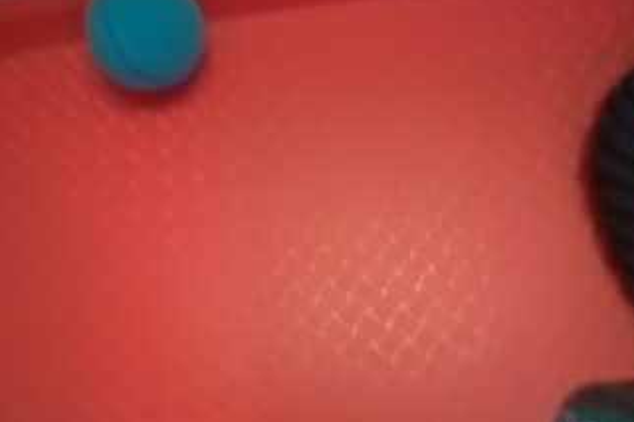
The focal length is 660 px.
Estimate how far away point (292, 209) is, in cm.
23.8
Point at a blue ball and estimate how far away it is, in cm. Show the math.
Position in the image: (145, 26)
Opposite edges: (88, 31), (203, 31)
Apparent size = 203 − 88 = 115 px
True size ≈ 3.9 cm
Depth = focal length × true size ÷ apparent size = 660 × 3.9 ÷ 115 = 22.4 cm
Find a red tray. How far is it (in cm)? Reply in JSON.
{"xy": [282, 308], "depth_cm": 23.1}
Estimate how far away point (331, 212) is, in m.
0.24
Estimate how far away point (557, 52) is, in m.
0.24
